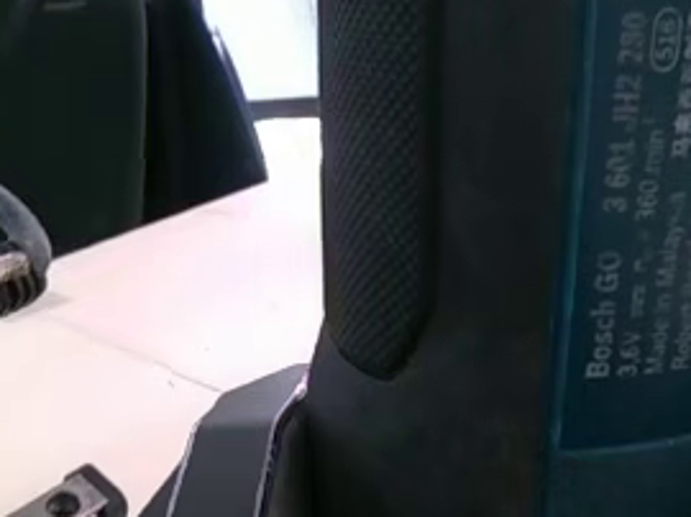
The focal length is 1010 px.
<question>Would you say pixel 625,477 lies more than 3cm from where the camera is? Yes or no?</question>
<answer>yes</answer>
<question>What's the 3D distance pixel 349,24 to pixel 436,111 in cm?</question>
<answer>They're about 0.9cm apart.</answer>
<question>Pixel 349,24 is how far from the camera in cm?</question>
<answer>6.8cm, roughly.</answer>
